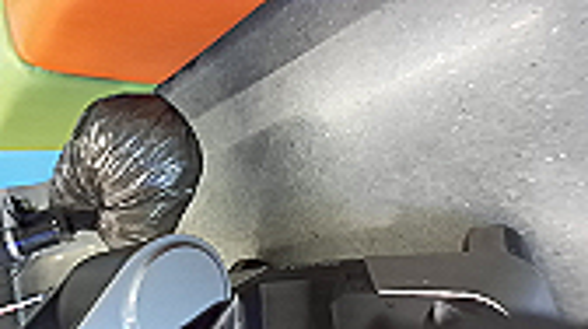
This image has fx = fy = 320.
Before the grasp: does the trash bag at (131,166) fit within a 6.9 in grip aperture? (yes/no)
no
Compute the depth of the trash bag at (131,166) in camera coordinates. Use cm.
53.4
